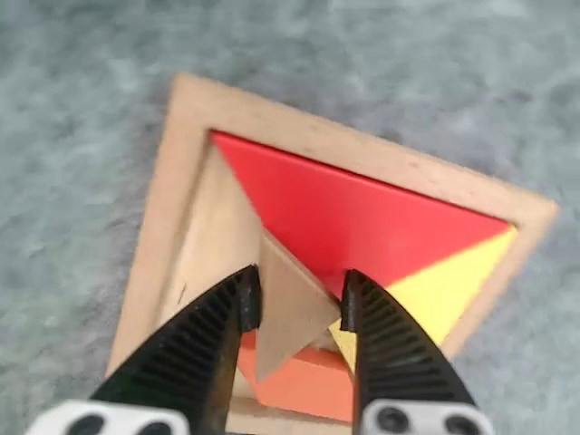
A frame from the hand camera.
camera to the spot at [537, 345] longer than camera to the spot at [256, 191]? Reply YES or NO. YES
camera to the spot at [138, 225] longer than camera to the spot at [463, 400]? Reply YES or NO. YES
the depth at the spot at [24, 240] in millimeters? Approximately 119 mm
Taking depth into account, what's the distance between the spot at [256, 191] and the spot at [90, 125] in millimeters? Approximately 47 mm
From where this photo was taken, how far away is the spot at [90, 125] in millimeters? Approximately 108 mm
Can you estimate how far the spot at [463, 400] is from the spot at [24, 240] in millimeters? Approximately 120 mm
